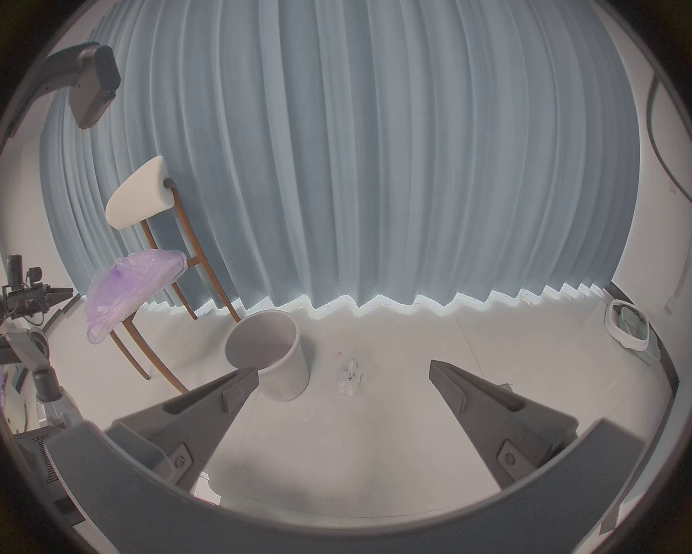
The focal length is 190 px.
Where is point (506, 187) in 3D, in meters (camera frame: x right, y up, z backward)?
(0.600, 0.335, -0.519)

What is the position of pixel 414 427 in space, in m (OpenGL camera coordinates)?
(0.191, -0.416, -0.413)

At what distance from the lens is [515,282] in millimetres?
759

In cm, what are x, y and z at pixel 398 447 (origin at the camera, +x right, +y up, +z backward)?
(13.8, -44.4, -37.4)

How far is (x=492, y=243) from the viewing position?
2.144 feet

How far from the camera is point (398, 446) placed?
375 mm

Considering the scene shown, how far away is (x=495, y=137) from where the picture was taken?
1.403ft

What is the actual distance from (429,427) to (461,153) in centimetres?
84.0

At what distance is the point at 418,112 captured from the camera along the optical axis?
42.4 cm

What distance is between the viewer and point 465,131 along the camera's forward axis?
17.15 inches

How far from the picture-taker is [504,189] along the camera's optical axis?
52.5 centimetres

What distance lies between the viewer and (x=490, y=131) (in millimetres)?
419

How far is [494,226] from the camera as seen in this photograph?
61.2 centimetres

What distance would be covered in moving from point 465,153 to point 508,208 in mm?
294
